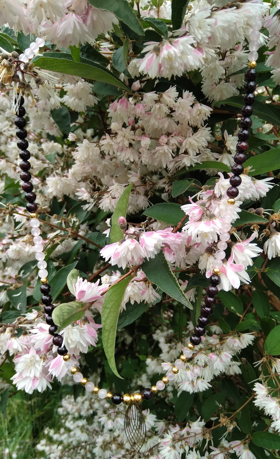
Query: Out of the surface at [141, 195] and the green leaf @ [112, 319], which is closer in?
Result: the green leaf @ [112, 319]
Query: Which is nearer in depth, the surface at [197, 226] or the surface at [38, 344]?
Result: the surface at [197, 226]
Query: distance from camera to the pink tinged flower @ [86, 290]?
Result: 10.5 inches
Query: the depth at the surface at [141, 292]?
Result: 11.4 inches
